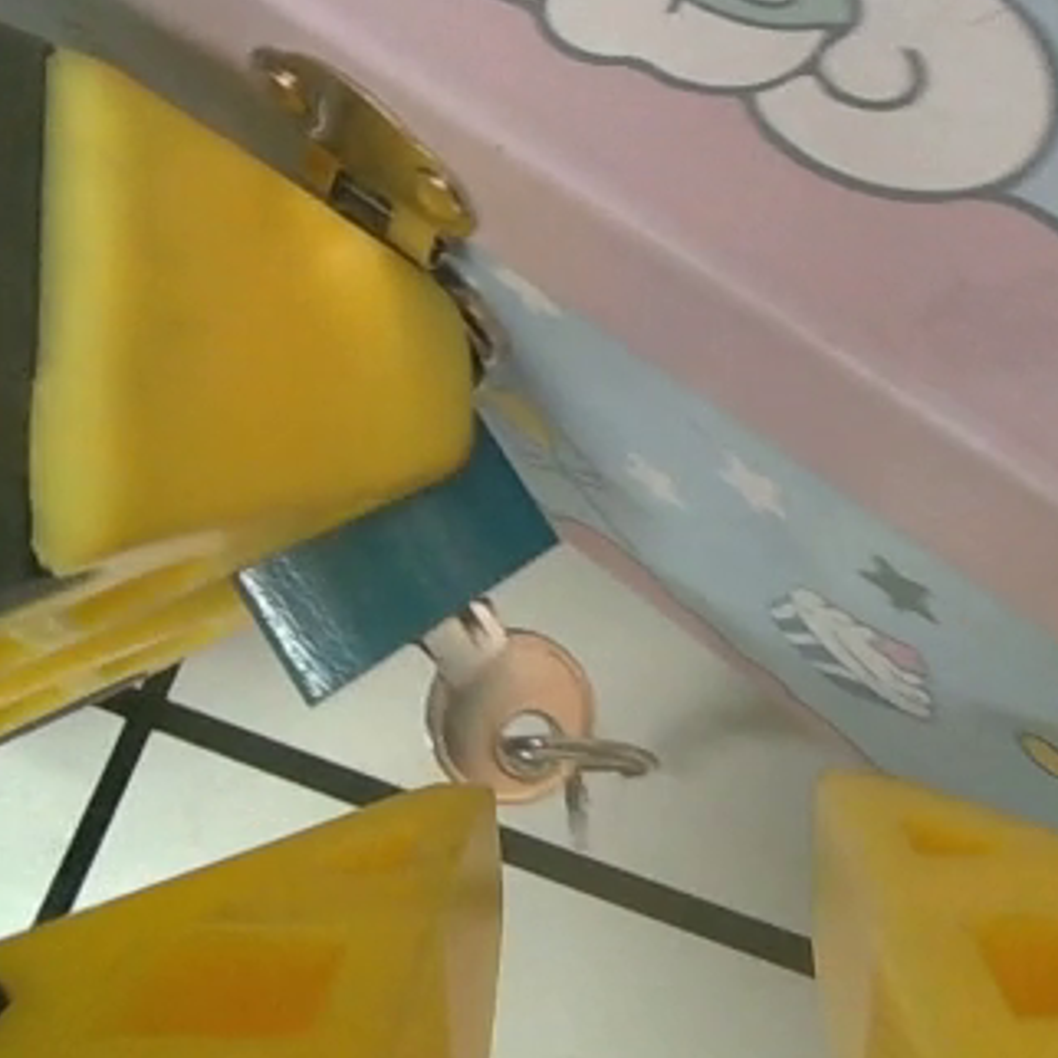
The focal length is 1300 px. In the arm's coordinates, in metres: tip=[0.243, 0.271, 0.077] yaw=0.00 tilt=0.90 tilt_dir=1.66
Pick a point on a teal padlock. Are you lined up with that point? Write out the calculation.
Teal padlock: pixel (389, 566)
Spot straight below the gripper: (718, 895)
Offset right in the image ≈ -0.020 m
Offset up in the image ≈ 0.021 m
Image right, in the arm's axes = (cos(yaw), sin(yaw)) = (cos(0.00), sin(0.00)) = (1.000, 0.000)
Image up, in the arm's axes = (-sin(yaw), cos(yaw)) = (0.000, 1.000)
Move = offset right * image right + offset up * image up = -0.020 * (1.000, 0.000) + 0.021 * (0.000, 1.000) = (-0.020, 0.021) m
Goal = tip + move = (0.243, 0.271) + (-0.020, 0.021) = (0.223, 0.292) m
Length of the move = sqrt((-0.020)^2 + 0.021^2) = 0.029 m
Lined up (within 0.02 m)? 0.029 >= 0.02, so no
